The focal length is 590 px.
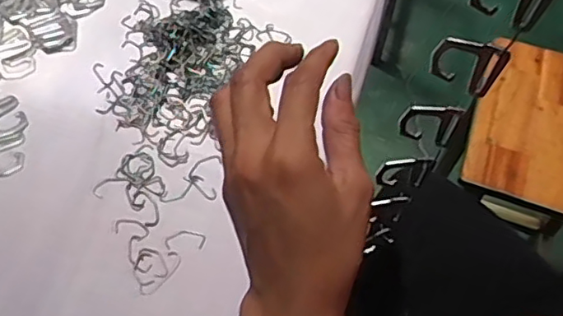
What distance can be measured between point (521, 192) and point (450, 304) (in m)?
0.266

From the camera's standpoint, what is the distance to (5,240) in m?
0.569

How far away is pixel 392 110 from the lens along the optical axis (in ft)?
6.078

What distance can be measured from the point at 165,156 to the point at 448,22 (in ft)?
5.583

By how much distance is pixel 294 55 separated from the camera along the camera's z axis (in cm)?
30.4

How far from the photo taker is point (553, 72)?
3.232ft

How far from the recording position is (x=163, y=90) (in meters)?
0.675

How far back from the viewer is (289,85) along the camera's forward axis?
0.278 m

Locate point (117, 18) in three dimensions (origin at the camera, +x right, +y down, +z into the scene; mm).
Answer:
(-205, -174, 738)

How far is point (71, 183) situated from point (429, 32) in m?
1.667

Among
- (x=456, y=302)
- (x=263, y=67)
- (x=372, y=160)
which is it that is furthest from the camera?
(x=372, y=160)

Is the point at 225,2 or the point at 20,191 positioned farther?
the point at 225,2

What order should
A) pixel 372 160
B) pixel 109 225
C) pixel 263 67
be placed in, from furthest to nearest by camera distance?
pixel 372 160
pixel 109 225
pixel 263 67

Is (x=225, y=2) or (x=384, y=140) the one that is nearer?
(x=225, y=2)

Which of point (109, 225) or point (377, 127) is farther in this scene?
point (377, 127)

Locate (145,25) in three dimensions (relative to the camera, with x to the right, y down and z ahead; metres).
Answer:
(-0.169, -0.165, 0.734)

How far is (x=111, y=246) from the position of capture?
0.567m

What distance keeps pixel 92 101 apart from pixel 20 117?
0.077 metres

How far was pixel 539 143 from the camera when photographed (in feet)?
2.940

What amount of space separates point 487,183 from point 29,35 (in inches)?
25.30

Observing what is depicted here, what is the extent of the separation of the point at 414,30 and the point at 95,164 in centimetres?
162.4

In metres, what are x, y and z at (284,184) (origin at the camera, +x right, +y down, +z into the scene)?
(0.001, 0.012, 0.259)

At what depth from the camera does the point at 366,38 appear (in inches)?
29.65
